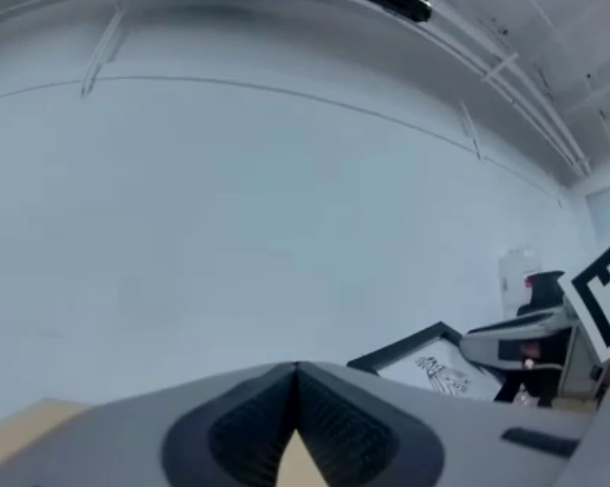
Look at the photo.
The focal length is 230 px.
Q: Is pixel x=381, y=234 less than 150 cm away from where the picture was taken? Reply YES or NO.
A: YES.
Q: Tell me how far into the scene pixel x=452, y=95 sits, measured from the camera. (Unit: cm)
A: 162.5
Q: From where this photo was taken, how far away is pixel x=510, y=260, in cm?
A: 119.2
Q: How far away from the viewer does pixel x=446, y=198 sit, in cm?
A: 119.1
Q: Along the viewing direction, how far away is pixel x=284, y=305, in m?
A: 0.750
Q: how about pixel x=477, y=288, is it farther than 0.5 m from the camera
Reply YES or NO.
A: YES.
